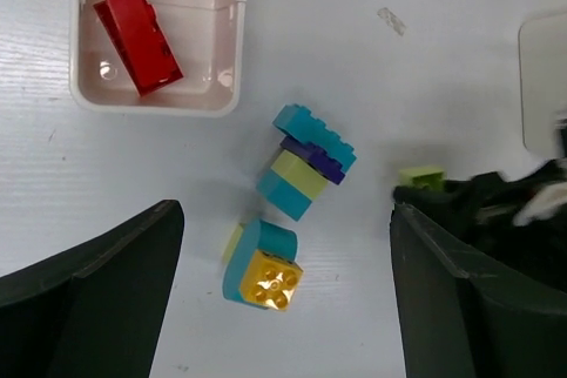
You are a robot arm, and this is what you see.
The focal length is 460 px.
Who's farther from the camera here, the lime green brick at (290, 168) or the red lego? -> The lime green brick
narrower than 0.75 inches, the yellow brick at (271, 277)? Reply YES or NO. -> NO
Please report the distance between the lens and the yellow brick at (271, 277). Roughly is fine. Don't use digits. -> Twelve inches
